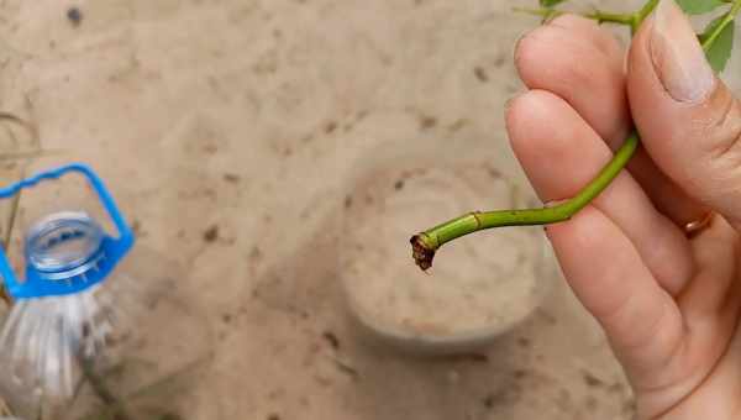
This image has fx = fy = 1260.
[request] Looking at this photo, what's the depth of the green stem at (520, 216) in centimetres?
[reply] Approximately 25.9 centimeters.
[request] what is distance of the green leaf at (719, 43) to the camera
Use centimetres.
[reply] Approximately 28.6 centimeters.
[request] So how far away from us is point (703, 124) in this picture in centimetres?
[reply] Approximately 27.6 centimeters.
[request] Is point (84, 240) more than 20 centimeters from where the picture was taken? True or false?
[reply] True.
